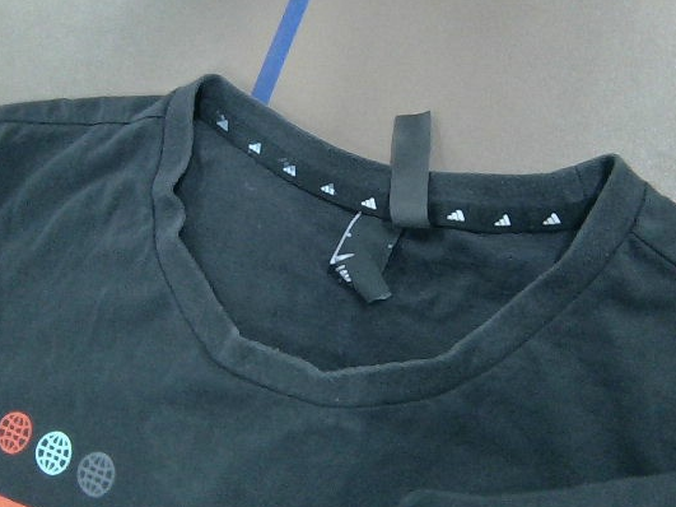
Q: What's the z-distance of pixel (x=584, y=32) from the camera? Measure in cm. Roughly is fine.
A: 25 cm
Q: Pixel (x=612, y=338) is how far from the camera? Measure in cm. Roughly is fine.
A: 22 cm
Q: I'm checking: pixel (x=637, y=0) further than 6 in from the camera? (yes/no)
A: yes
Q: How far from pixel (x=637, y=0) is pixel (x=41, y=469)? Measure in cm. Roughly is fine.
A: 33 cm
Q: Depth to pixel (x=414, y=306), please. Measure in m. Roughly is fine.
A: 0.24 m
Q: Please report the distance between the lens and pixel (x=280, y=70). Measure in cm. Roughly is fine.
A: 28 cm
